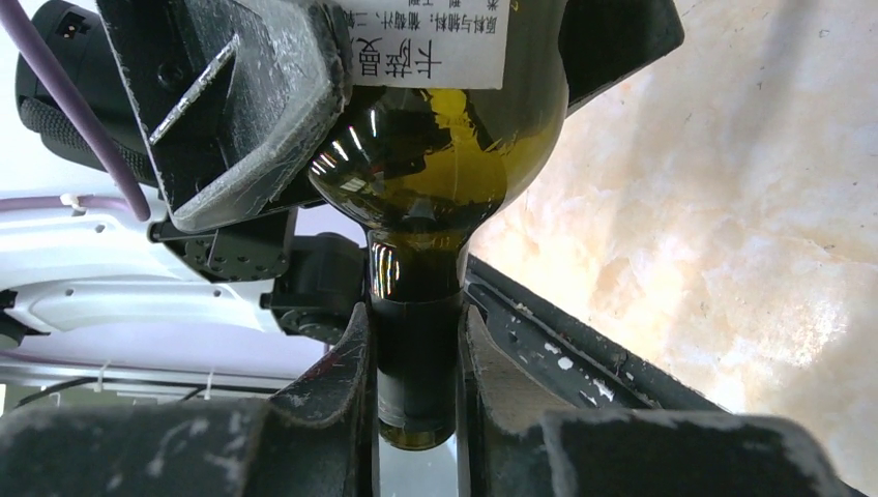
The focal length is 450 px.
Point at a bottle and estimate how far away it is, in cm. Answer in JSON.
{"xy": [431, 155], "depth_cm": 9.4}
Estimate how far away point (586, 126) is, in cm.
26.4
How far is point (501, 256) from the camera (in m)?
0.340
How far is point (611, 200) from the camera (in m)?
0.235
